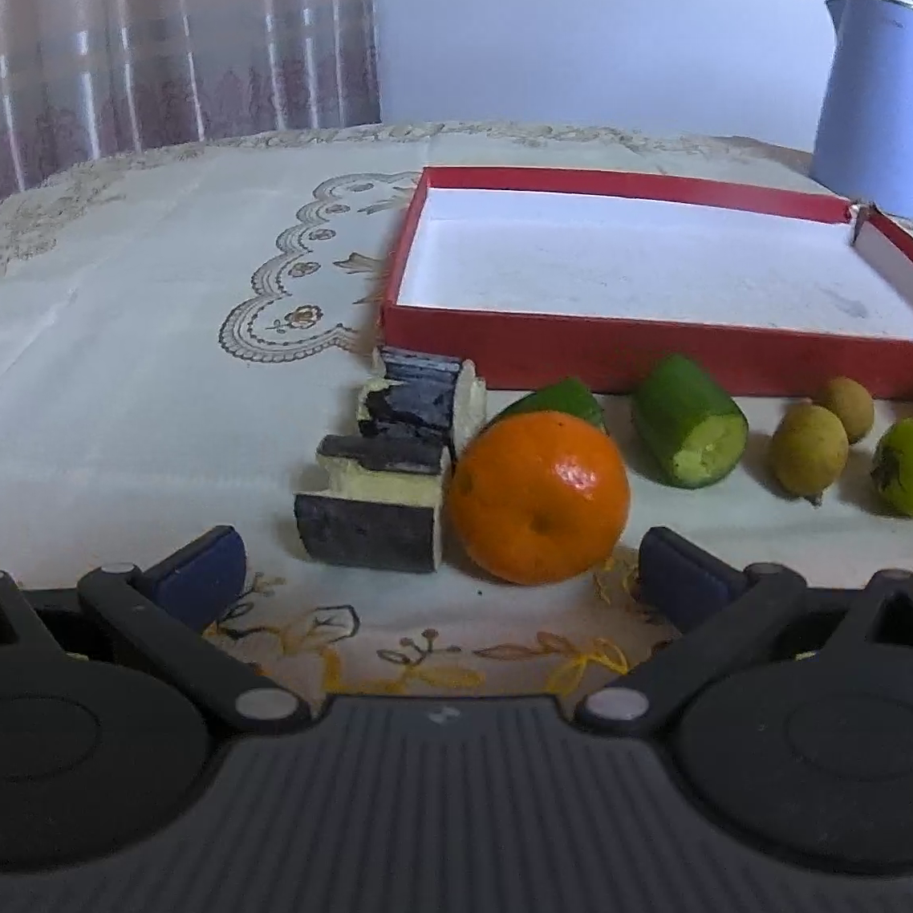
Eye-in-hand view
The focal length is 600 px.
<question>If you sort the blue kettle @ (x=885, y=152) and the small orange @ (x=537, y=500) by x ascending, which is at index 0, the blue kettle @ (x=885, y=152) or the small orange @ (x=537, y=500)?
a) the blue kettle
b) the small orange</question>
<answer>b)</answer>
<question>In standard pixel coordinates, does the small orange @ (x=537, y=500) have a larger x-coordinate than the blue kettle @ (x=885, y=152)?
a) yes
b) no</question>
<answer>b)</answer>
<question>If this photo were converted to a disparity image with closer points shown lighter, which would be darker, the small orange @ (x=537, y=500) or the blue kettle @ (x=885, y=152)?
a) the small orange
b) the blue kettle</question>
<answer>b)</answer>
<question>Sliding the camera sideways to centre the cream embroidered cloth @ (x=119, y=369), which way should it move, left or right?
a) right
b) left</question>
<answer>b)</answer>
<question>Scanning the photo from top to bottom, which of the small orange @ (x=537, y=500) or the blue kettle @ (x=885, y=152) would you reach last?
a) the blue kettle
b) the small orange</question>
<answer>b)</answer>
<question>Pulling the cream embroidered cloth @ (x=119, y=369) to centre it in the picture: is the trailing edge its right or left side?
a) left
b) right</question>
<answer>a)</answer>
